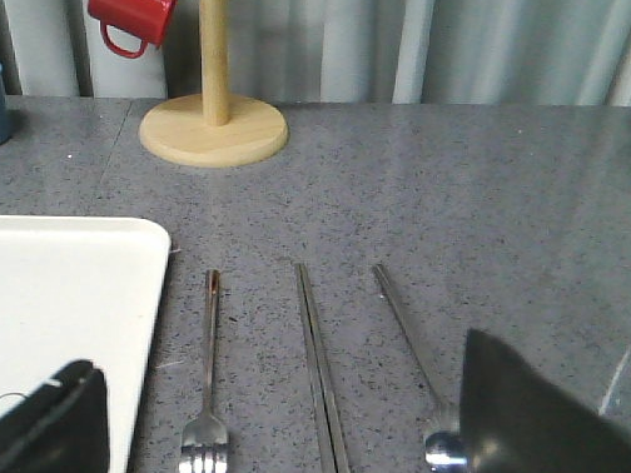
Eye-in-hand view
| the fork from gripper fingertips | 239 millimeters. |
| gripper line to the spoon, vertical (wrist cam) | 153 millimeters down. |
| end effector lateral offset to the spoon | 86 millimeters to the right. |
